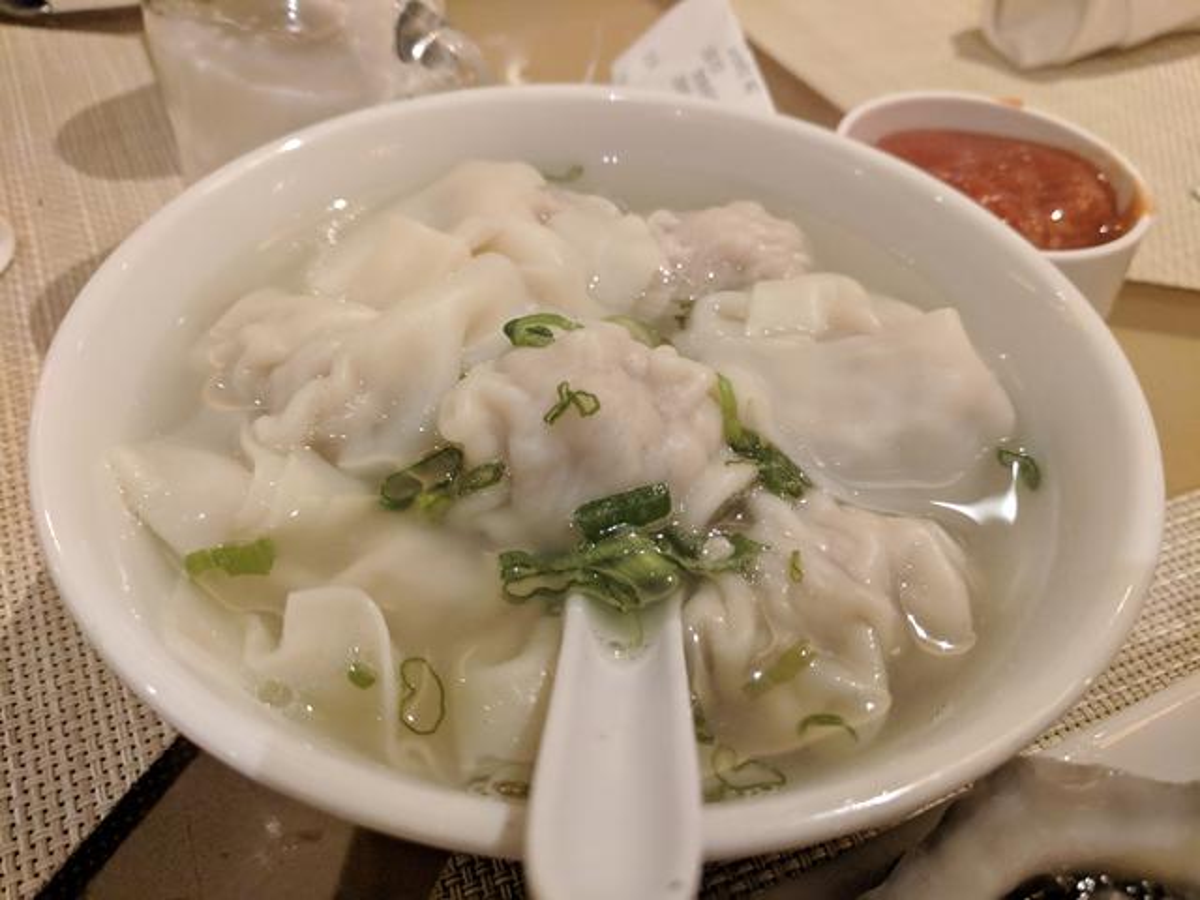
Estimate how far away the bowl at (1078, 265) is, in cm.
25.7
